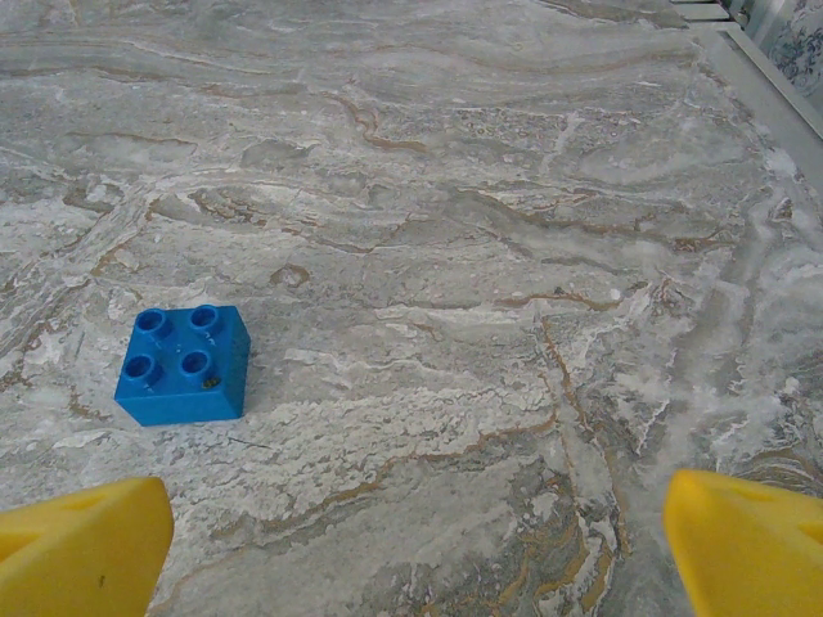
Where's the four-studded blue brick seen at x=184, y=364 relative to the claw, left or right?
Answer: left
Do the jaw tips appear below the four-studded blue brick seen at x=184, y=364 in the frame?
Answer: yes
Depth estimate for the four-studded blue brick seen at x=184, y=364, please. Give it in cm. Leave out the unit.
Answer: 14.4
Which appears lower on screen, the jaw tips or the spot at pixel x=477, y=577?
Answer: the spot at pixel x=477, y=577
